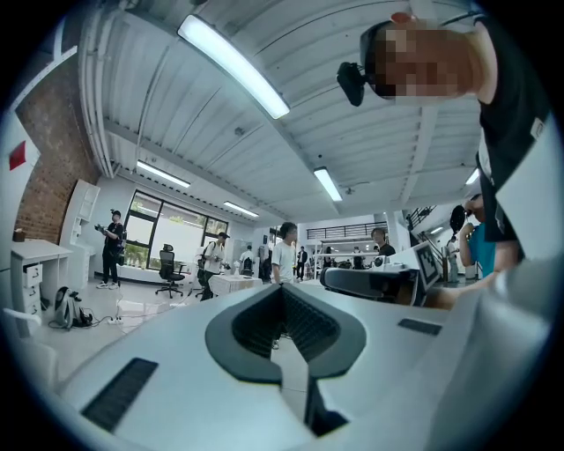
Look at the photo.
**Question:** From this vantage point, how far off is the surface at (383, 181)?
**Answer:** roughly 2.25 m

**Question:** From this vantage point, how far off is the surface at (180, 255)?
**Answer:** roughly 3.42 m

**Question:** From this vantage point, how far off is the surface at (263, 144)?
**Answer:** roughly 1.81 m

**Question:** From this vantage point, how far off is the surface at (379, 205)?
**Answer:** roughly 3.23 m

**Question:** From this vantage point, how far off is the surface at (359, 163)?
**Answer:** roughly 1.94 m

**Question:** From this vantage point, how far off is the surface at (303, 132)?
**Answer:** roughly 1.54 m

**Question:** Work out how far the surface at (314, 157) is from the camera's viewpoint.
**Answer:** roughly 1.97 m

